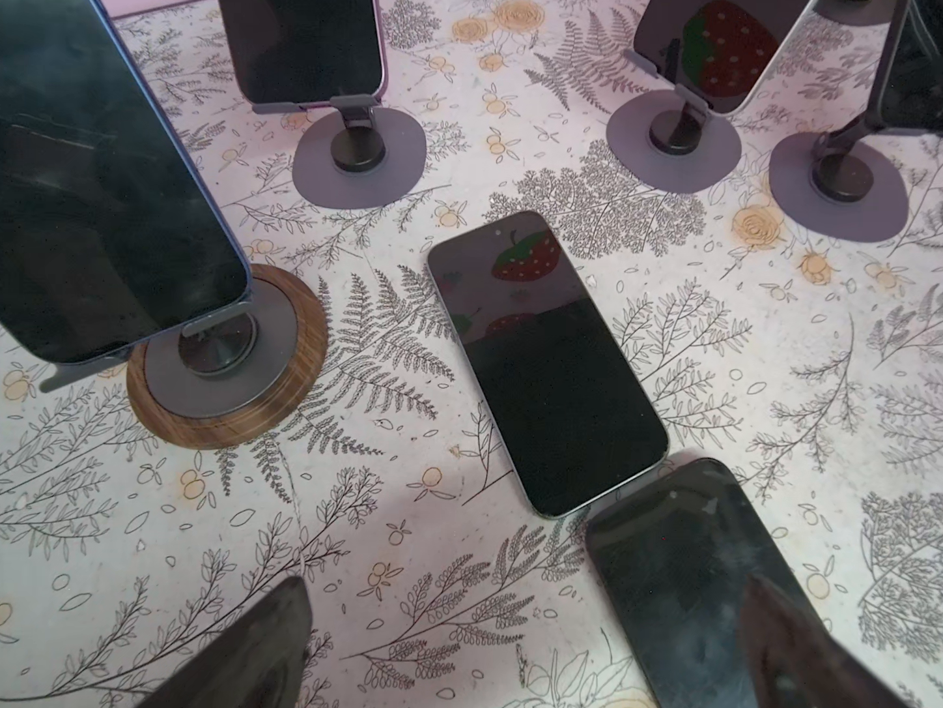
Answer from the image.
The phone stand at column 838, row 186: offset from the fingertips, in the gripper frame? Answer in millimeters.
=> 193 mm right, 52 mm up, 216 mm forward
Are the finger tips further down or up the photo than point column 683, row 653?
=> Up
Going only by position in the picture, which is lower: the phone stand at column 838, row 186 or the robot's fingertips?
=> The robot's fingertips
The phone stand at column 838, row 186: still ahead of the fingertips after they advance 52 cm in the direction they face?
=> No
